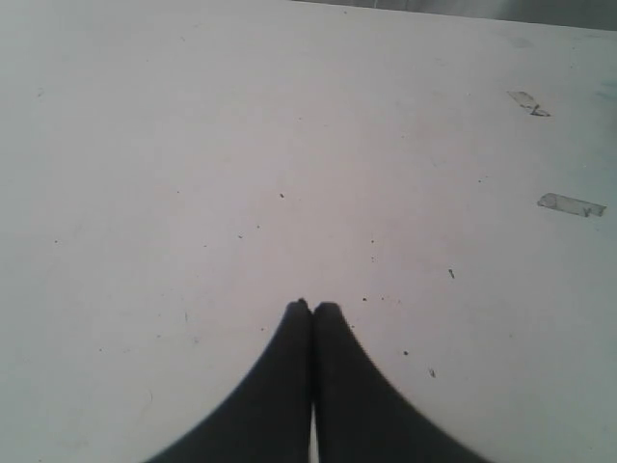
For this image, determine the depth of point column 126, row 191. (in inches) ~13.3 in.
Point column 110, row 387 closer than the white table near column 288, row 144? Yep.
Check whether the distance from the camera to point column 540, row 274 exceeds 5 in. Yep.
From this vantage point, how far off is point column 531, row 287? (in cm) ~30.3 cm.
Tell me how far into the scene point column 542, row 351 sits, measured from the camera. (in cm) ~26.6 cm.
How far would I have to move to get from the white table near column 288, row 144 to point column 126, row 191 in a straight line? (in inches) ~5.4 in.
